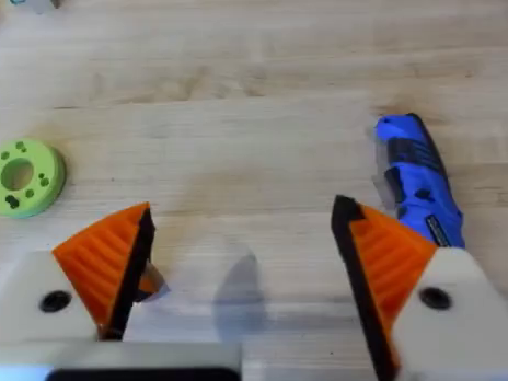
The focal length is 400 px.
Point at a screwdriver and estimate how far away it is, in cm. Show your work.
Position in the image: (416, 174)
Edge pixels: (393, 192), (445, 173)
Apparent size = √((445 − 393)² + (192 − 173)²) = 55 px
Real size ≈ 4.9 cm
Distance = focal length × real size ÷ apparent size = 400 × 4.9 ÷ 55 = 35.6 cm
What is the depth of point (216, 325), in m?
0.388
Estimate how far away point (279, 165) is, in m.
0.426
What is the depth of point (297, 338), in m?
0.379
